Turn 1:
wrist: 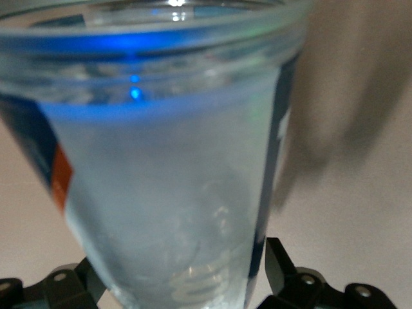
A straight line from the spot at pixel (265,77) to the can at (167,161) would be 2.1 in long.
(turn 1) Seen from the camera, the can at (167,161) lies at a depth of 4.1 in.
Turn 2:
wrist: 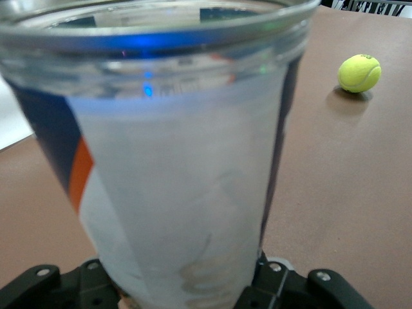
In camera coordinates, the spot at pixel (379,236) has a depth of 9.8 in.
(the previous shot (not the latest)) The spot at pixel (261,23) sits 3.7 in from the camera.
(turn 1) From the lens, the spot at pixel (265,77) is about 4.1 in away.
